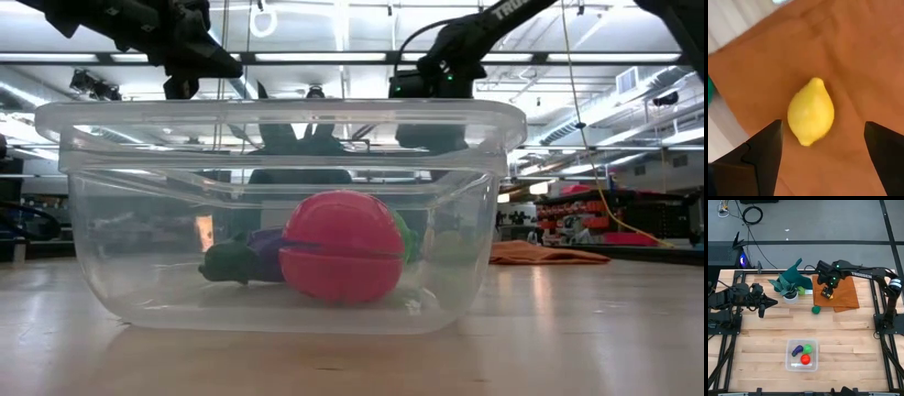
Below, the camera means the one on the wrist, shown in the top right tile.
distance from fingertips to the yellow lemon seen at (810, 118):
5.2cm
